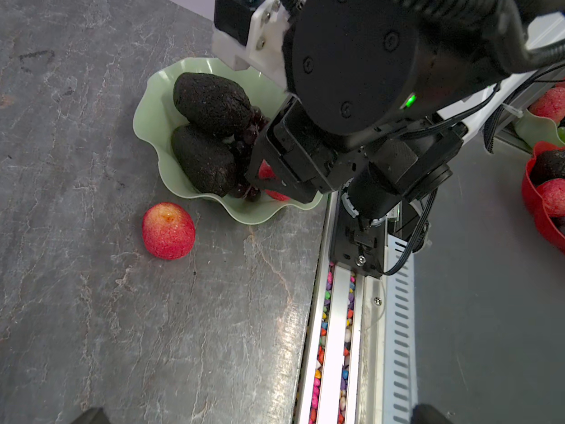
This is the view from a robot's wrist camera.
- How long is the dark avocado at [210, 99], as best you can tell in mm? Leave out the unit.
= 85
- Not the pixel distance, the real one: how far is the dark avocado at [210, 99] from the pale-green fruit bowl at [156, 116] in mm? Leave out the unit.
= 66
